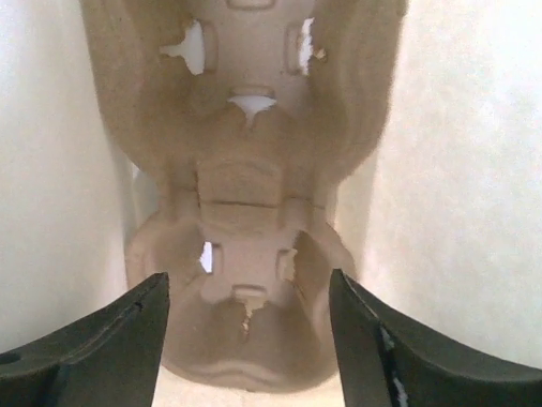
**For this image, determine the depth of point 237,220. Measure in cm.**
15.4 cm

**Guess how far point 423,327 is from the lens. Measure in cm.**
9.5 cm

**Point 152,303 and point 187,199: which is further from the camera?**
point 187,199

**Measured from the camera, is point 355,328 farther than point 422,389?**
yes

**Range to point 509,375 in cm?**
6.4 cm

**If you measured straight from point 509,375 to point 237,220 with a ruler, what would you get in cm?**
10.5 cm

